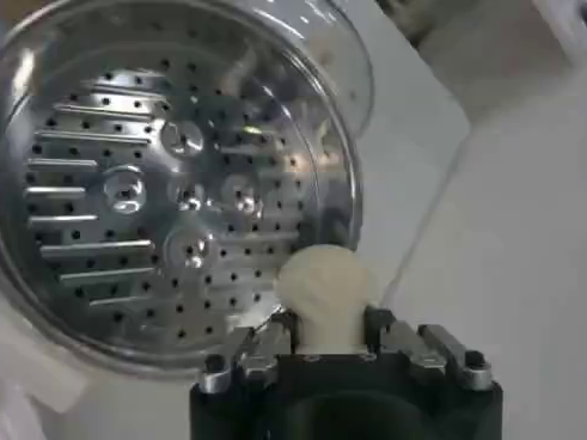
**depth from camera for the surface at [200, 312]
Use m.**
It's about 0.357 meters away.

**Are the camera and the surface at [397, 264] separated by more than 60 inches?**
nope

